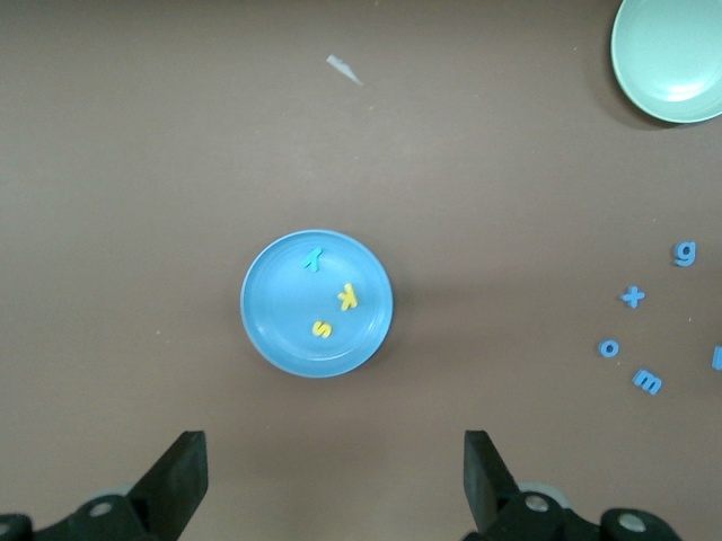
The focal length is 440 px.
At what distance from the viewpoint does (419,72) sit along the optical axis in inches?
21.91

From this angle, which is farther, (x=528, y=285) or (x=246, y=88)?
(x=528, y=285)

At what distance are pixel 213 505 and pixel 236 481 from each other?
0.052m

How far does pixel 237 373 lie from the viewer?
61.0 cm

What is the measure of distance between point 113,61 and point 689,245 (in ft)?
2.613

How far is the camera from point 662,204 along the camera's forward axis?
585 millimetres

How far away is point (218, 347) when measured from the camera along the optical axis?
1.982 feet

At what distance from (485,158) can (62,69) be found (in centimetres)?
55.3

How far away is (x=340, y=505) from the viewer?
64.0cm

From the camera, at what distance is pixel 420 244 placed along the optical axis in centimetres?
58.8

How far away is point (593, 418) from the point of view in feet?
2.054

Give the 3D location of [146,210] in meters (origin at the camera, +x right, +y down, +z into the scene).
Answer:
(-0.289, -0.086, 0.576)

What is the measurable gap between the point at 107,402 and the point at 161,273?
0.206 metres

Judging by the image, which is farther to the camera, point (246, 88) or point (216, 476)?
point (216, 476)

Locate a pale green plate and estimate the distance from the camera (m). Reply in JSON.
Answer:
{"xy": [677, 56], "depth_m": 0.553}

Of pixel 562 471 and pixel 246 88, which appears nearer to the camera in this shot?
pixel 246 88

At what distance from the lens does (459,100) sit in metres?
0.562

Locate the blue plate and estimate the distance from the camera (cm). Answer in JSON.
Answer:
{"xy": [276, 304], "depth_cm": 58.9}

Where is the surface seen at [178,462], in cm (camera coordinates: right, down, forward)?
(-5.5, 5.5, 12.7)
